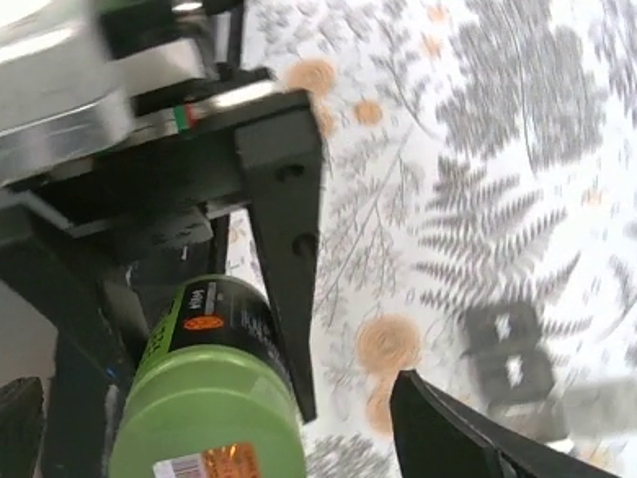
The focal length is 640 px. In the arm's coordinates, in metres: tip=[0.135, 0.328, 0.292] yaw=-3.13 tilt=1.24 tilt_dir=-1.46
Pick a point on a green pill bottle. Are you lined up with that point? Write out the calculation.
Green pill bottle: at (208, 469)
Where the gripper would land if it went straight down: (225, 396)
Gap right in the image ≈ -0.007 m
Gap up in the image ≈ -0.016 m
Image right, in the arm's axes = (cos(yaw), sin(yaw)) = (cos(-3.13), sin(-3.13)) = (-1.000, -0.012)
Image up, in the arm's axes = (-sin(yaw), cos(yaw)) = (0.012, -1.000)
Move = gap right × image right + gap up × image up = -0.007 × (-1.000, -0.012) + (-0.016) × (0.012, -1.000) = (0.007, 0.016) m
Goal = tip + move = (0.135, 0.328) + (0.007, 0.016) = (0.142, 0.344) m
Length of the move = √(0.007² + 0.016²) = 0.017 m
Lined up (within 0.02 m)? 0.017 < 0.02, so yes
